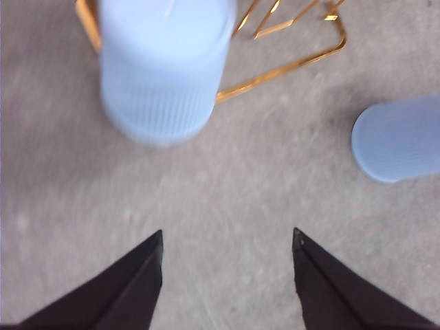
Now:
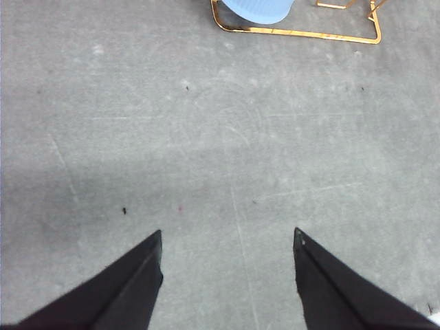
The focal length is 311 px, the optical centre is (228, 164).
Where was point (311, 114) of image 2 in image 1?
[275, 183]
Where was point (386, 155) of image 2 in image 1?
[371, 191]
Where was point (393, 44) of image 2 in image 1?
[364, 38]
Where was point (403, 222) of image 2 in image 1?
[399, 257]
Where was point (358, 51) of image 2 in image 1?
[320, 73]
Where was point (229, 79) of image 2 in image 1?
[175, 185]
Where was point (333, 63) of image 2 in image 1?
[290, 105]
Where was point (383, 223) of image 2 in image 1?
[375, 268]
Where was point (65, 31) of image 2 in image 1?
out of view
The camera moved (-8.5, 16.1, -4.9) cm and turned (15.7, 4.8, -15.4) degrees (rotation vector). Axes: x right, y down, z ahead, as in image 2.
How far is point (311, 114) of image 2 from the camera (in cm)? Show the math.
Match in image 1: (275, 183)
Lens distortion: small
Without the rotation = (275, 183) rotated by (-15.7, -4.8, 15.4) degrees = (232, 280)
Disparity in y = 280 - 114 = 166 px
Pixels from centre = 280 - 164 = 116 px
Depth = (focal length · move down - pixels from centre · move ahead) / disparity = (311 · 16.1 - 116 · (-4.9)) / 166 = (5007.1 - (-568.4)) / 166 = 5575.5 / 166 = 33.6 cm
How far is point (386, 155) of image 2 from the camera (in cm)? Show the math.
Match in image 1: (371, 191)
Lens distortion: small
Without the rotation = (371, 191) rotated by (-15.7, -4.8, 15.4) degrees = (326, 314)
Disparity in y = 314 - 155 = 159 px
Pixels from centre = 314 - 164 = 150 px
Depth = (focal length · move down - pixels from centre · move ahead) / disparity = (311 · 16.1 - 150 · (-4.9)) / 159 = (5007.1 - (-735)) / 159 = 5742.1 / 159 = 36.1 cm
